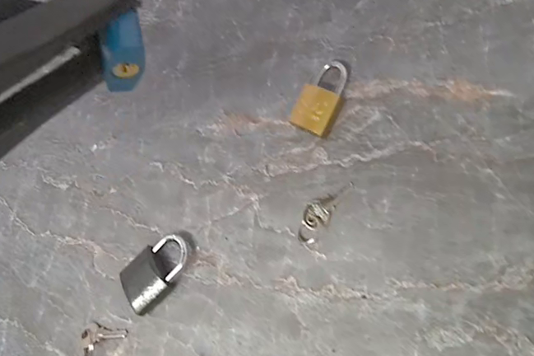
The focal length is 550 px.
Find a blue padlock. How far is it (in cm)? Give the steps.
Position in the image: (122, 54)
Edge pixels: (119, 14), (126, 91)
Size in the image = √((126 − 119)² + (91 − 14)²) = 77 px
True size ≈ 2.1 cm
Distance = focal length × true size / size in the image = 550 × 2.1 / 77 = 15.0 cm
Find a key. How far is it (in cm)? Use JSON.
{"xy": [95, 340], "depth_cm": 36.7}
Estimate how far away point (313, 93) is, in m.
0.324
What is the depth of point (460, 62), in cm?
29.2
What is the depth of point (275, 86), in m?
0.352
